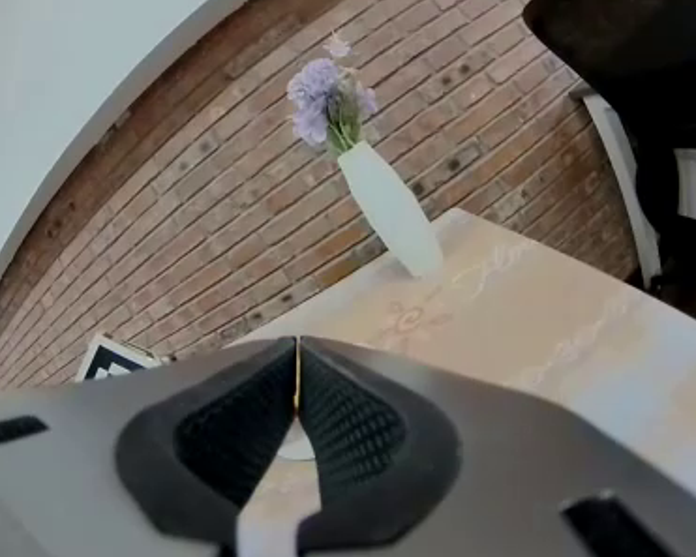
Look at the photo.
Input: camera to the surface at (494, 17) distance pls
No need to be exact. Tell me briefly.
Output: Somewhere near 525 millimeters.
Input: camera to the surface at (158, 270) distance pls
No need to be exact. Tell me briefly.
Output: Somewhere near 766 millimeters.
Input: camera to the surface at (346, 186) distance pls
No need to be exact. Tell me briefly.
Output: Somewhere near 683 millimeters.
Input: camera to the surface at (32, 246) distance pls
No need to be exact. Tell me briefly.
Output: Somewhere near 732 millimeters.
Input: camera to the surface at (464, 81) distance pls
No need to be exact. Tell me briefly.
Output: Somewhere near 592 millimeters.
